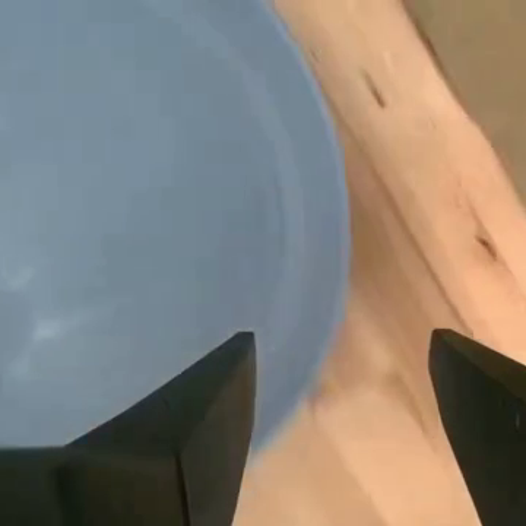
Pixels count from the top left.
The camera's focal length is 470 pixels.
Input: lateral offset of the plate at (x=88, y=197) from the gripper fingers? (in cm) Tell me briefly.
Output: About 10.0 centimeters to the left, I think.
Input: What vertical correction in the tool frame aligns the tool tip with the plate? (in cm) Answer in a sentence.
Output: I'd say 1.2 centimeters up.
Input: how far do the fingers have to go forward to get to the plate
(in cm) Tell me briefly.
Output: Roughly 10.1 centimeters ahead of the tips.
